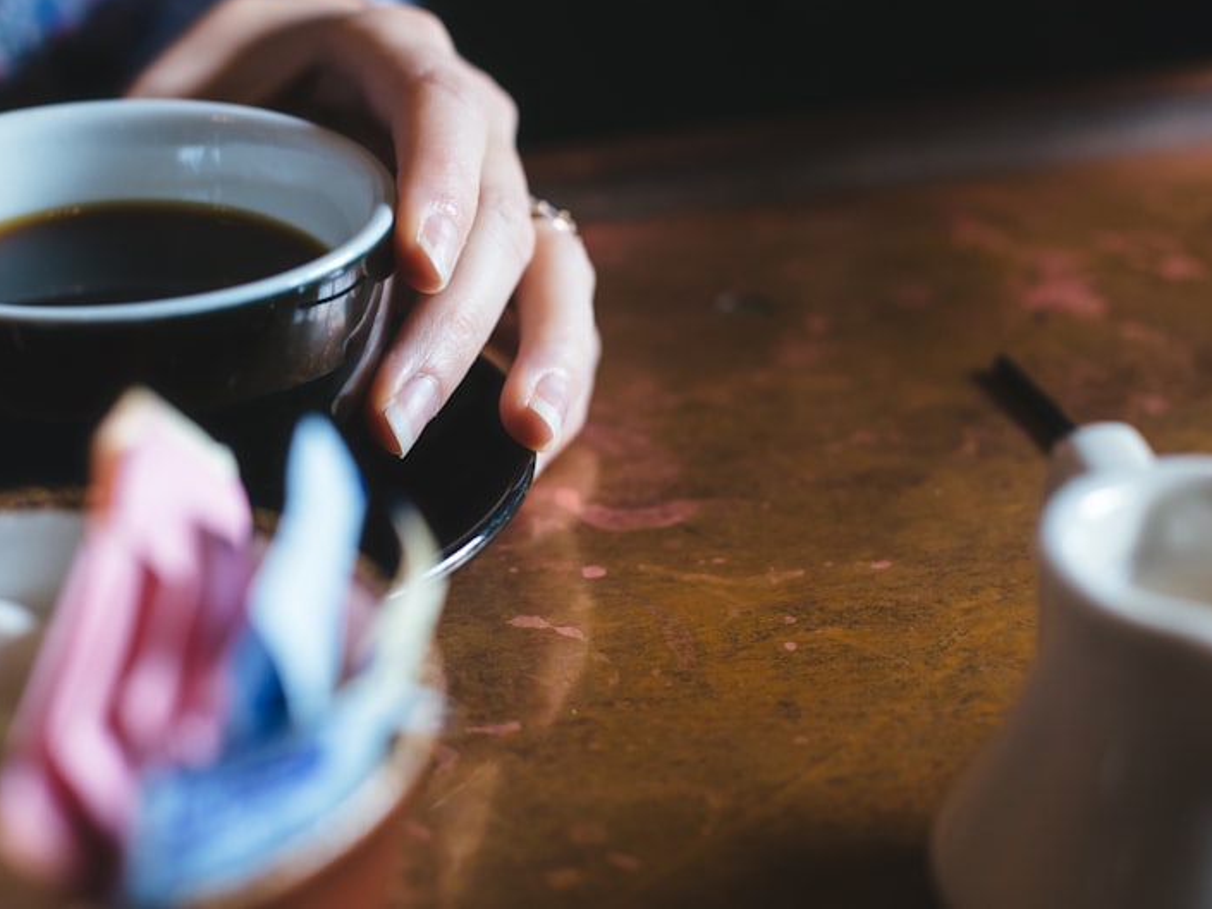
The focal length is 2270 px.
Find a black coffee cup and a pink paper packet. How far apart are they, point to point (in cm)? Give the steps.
Black coffee cup: at (79, 347), depth ≈ 39.5 cm
Pink paper packet: at (128, 648), depth ≈ 30.4 cm
Offset in the image plane ≈ 4.4 cm
Depth offset = 39.5 − 30.4 = 9.1 cm
Total distance = √(offset in the image plane² + depth offset²) = √(4.4² + 9.1²) = 10.1 cm
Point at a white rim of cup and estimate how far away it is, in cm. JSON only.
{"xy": [126, 310], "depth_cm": 39.5}
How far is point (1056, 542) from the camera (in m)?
0.35
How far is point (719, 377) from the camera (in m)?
0.55
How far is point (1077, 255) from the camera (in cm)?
61.0
